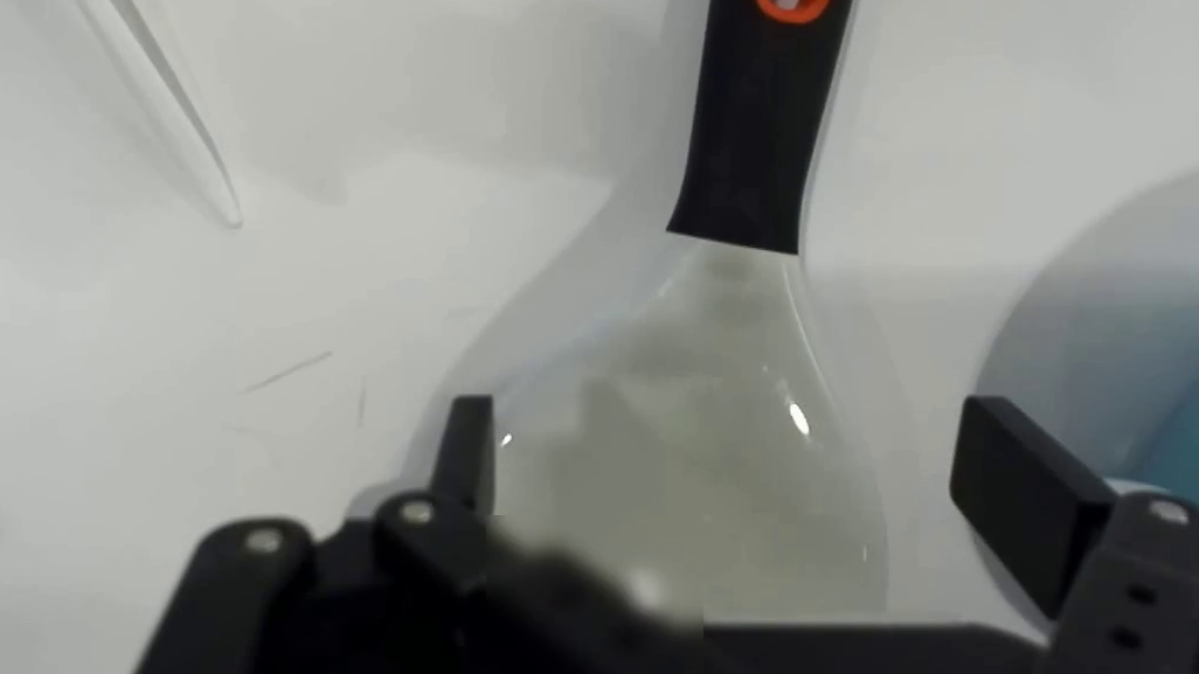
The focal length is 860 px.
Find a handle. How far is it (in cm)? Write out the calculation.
Location: (769, 61)
Opposite edges: (703, 58), (831, 81)
Size in the image = √((831 - 703)² + (81 - 58)²) = 130 px
Real size ≈ 3.5 cm
Distance from the camera = focal length × real size / size in the image = 860 × 3.5 / 130 = 23.2 cm
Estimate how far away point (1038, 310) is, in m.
0.262
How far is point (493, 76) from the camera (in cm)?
24.8
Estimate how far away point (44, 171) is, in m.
0.254
